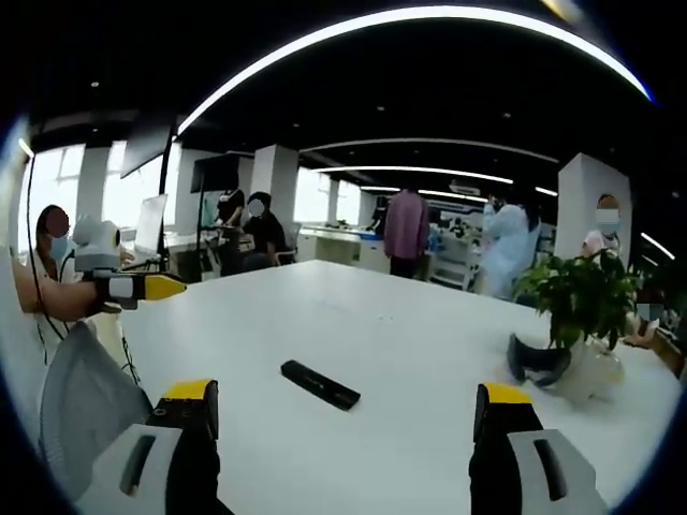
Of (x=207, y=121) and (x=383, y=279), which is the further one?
(x=207, y=121)

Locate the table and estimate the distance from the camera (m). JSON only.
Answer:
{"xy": [408, 322], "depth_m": 0.637}

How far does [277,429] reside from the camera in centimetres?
24.9

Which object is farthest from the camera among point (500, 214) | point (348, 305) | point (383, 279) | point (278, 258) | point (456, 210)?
point (456, 210)

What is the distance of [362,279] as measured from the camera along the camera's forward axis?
1056 mm

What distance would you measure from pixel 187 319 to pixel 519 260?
1791 millimetres

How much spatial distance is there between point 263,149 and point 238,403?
3.84m

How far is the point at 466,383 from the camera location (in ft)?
1.20

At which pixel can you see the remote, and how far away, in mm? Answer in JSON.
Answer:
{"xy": [320, 383], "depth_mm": 340}

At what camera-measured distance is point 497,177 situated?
2962 mm

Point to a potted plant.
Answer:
(581,306)

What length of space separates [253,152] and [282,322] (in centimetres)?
403.6

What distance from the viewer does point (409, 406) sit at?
12.44 inches

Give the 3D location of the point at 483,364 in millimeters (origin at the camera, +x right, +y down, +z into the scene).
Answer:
(323, 211, 427)

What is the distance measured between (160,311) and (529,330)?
1.20 metres

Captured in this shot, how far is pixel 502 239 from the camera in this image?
4.133 feet

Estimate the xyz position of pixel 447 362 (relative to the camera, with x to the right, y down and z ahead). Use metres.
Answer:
(0.227, 0.196, 0.442)

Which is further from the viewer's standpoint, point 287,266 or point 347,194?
point 347,194

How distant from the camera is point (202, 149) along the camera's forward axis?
293.6cm

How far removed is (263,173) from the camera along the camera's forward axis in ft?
10.57
